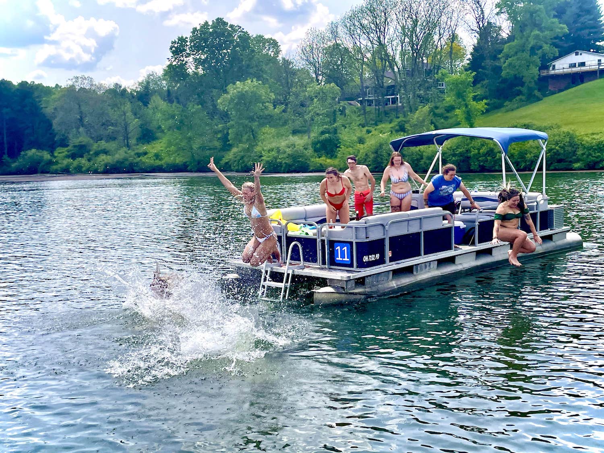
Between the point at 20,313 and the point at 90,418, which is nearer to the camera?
the point at 90,418

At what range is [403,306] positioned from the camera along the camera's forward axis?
12.1m

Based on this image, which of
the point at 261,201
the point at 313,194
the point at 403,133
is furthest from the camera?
the point at 403,133

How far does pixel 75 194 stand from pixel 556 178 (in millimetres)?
37785

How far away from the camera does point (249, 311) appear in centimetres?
1187

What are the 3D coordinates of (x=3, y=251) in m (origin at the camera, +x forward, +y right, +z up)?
(21.52, -10.29, -0.86)

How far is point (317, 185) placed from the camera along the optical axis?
4919cm

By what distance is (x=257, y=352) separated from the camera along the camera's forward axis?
377 inches

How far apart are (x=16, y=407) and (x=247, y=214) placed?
5656mm

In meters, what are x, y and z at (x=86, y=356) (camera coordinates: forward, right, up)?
(9.84, -3.40, -2.06)

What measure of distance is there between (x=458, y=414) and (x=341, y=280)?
15.7 feet

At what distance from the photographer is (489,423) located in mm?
7180

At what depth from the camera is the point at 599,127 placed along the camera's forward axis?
6259 cm

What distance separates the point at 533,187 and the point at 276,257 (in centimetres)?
2944

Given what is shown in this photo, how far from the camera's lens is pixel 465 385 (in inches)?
326

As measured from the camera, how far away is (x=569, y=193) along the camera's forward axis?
33469mm

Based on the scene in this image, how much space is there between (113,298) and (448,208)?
798cm

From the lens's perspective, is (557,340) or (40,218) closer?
(557,340)

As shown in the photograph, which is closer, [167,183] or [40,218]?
[40,218]

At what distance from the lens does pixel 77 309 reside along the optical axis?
42.4ft

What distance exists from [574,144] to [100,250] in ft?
153

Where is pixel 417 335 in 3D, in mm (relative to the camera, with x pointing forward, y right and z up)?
(10523, 1951, -1839)

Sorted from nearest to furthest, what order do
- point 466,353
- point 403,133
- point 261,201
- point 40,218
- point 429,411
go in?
point 429,411 < point 466,353 < point 261,201 < point 40,218 < point 403,133
